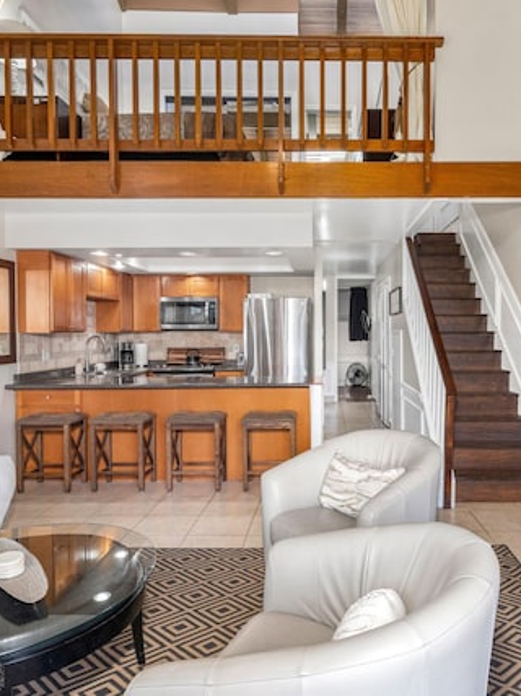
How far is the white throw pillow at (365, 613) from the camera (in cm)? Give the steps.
Edge pixels: (332, 636), (406, 609)
Real size ~ 19.7 cm
Apparent size = sqrt((406 - 332)**2 + (636 - 609)**2) = 79 px
Focal length ~ 550 px
Depth = focal length * real size / apparent size = 550 * 19.7 / 79 = 137.2 cm
